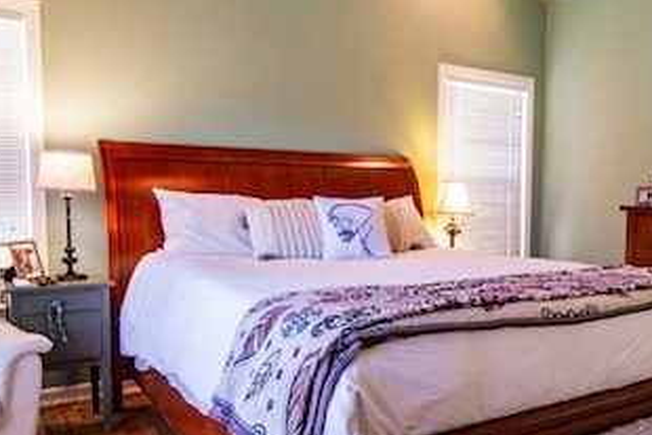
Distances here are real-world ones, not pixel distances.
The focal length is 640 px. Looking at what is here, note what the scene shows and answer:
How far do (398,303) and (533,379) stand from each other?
44cm

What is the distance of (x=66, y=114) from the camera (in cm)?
357

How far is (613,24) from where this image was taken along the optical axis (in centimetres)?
477

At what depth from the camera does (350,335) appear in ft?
5.13

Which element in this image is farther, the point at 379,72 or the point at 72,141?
the point at 379,72

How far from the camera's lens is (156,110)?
149 inches

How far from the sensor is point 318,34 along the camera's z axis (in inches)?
169

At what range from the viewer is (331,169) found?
13.9 ft

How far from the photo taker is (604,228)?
4.82 metres

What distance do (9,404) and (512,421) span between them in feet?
6.30

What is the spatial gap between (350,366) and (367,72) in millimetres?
3262

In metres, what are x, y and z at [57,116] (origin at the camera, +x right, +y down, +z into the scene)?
(-1.41, -0.52, 3.55)

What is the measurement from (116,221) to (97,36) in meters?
1.01

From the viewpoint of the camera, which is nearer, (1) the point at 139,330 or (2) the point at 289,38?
(1) the point at 139,330

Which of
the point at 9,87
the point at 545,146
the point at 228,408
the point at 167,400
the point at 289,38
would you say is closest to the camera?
the point at 228,408

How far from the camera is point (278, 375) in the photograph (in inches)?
65.8

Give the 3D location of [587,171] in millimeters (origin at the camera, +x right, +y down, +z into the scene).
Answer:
(2092, -361, 4968)

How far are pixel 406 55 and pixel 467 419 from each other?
3442 millimetres

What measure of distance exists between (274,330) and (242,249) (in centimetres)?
163

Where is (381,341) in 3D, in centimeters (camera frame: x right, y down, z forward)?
(14, 31, 158)

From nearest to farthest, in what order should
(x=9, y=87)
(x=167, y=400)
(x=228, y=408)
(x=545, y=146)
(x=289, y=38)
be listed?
(x=228, y=408) < (x=167, y=400) < (x=9, y=87) < (x=289, y=38) < (x=545, y=146)

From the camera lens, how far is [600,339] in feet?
6.37

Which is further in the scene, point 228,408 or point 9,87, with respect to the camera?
point 9,87
